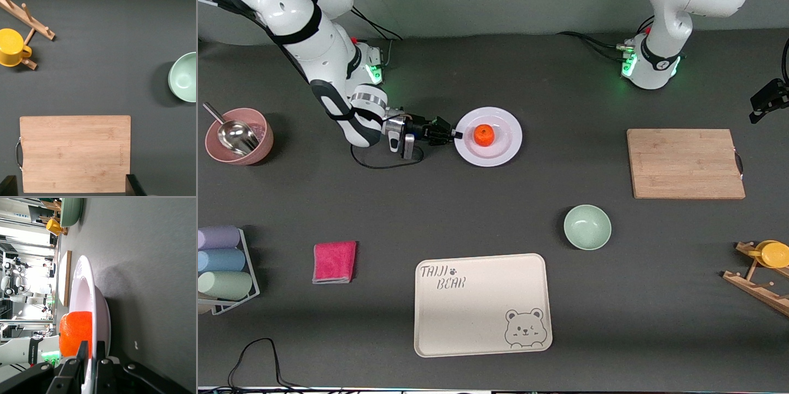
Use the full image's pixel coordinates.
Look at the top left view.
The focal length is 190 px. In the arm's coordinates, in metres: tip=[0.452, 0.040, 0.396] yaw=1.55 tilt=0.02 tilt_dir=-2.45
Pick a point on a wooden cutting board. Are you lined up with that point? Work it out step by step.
Wooden cutting board: pixel (75, 152)
Where the gripper would land: (82, 128)
Gap right in the picture ≈ -0.023 m
Gap up in the picture ≈ -0.075 m
Picture right, in the arm's axes = (cos(yaw), sin(yaw)) = (cos(1.55), sin(1.55)) = (0.021, 1.000)
Picture up, in the arm's axes = (-sin(yaw), cos(yaw)) = (-1.000, 0.021)
Move = gap right * picture right + gap up * picture up = -0.023 * (0.021, 1.000) + (-0.075) * (-1.000, 0.021) = (0.075, -0.025) m
Goal = tip + move = (0.452, 0.040) + (0.075, -0.025) = (0.527, 0.015) m
Length of the move = sqrt(0.075^2 + (-0.025)^2) = 0.079 m
Lined up (within 0.02 m)? 0.079 >= 0.02, so no
